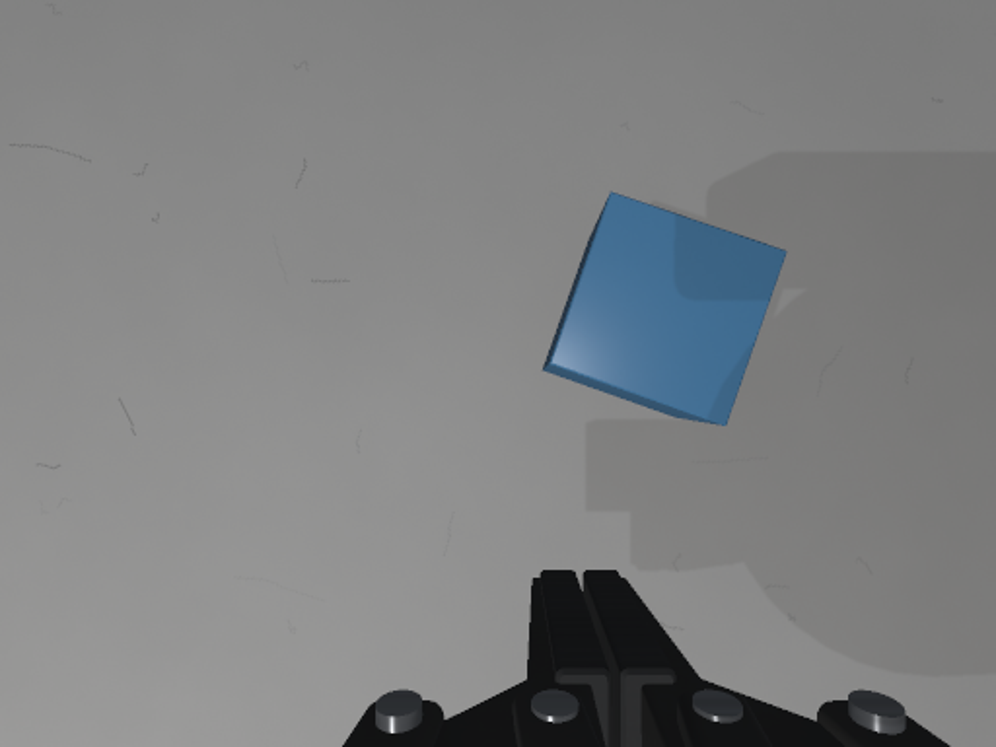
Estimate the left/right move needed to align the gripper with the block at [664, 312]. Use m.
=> right 0.021 metres
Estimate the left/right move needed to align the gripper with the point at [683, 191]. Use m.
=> right 0.038 metres
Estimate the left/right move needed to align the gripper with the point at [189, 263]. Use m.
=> left 0.106 metres
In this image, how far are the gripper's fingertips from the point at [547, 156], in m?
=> about 0.128 metres
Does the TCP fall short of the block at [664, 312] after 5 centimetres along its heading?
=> no
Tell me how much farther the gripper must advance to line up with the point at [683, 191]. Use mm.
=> about 64 millimetres
